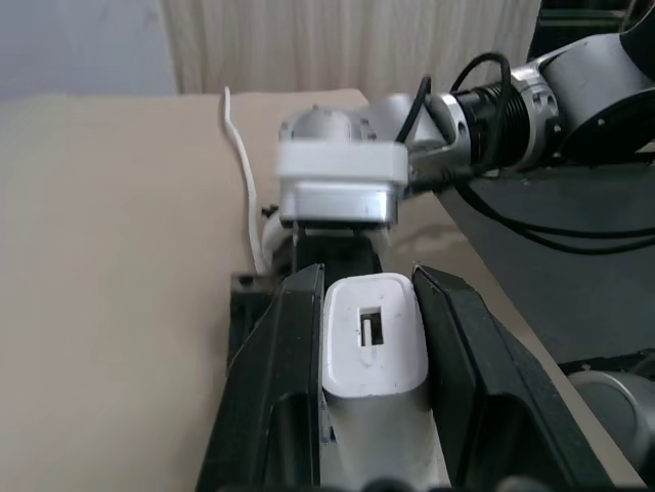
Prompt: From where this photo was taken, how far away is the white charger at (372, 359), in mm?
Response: 83 mm

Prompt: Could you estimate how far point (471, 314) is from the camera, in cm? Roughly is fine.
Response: 7 cm

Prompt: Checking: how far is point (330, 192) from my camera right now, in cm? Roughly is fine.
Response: 14 cm

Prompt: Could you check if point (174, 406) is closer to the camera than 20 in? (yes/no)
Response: Yes

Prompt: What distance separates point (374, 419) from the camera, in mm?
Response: 81 mm

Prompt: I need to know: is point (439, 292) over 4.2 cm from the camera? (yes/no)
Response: Yes

